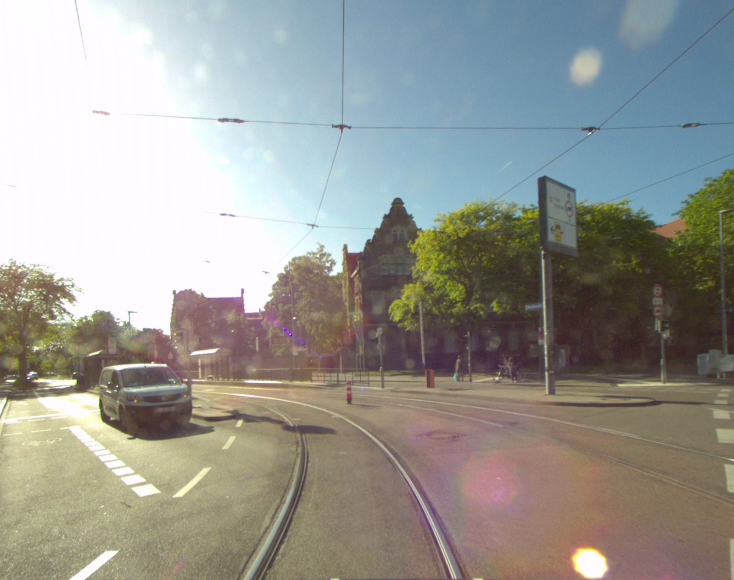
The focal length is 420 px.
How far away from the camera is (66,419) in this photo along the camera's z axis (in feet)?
47.6

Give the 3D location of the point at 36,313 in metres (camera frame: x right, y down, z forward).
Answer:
(-45.09, 3.14, 54.71)

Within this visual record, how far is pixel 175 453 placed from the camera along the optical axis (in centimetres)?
779

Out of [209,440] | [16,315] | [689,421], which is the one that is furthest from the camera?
[16,315]

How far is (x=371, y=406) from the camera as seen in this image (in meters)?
15.8

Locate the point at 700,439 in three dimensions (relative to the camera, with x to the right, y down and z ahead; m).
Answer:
(6.16, 2.81, 7.98)

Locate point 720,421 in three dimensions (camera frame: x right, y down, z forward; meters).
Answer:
(8.05, 3.06, 9.95)

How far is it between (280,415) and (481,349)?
38.1 meters

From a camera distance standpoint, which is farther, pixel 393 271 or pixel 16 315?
pixel 16 315

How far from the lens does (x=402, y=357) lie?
164 feet

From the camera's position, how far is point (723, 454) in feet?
22.4

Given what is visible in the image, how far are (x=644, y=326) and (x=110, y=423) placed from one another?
63.2 meters

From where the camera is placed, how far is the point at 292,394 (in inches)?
868

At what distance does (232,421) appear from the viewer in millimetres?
11580

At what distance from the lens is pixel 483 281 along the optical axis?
1160 inches

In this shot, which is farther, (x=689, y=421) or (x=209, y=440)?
(x=689, y=421)

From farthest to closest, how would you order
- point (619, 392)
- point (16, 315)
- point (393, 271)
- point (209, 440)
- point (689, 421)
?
1. point (16, 315)
2. point (393, 271)
3. point (619, 392)
4. point (689, 421)
5. point (209, 440)

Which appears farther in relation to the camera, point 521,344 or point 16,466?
point 521,344

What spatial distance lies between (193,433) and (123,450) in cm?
200

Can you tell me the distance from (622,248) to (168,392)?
36554 mm

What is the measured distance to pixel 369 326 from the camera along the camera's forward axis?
166ft

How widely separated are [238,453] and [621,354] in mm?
60594

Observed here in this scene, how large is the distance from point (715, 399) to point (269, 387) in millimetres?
22793
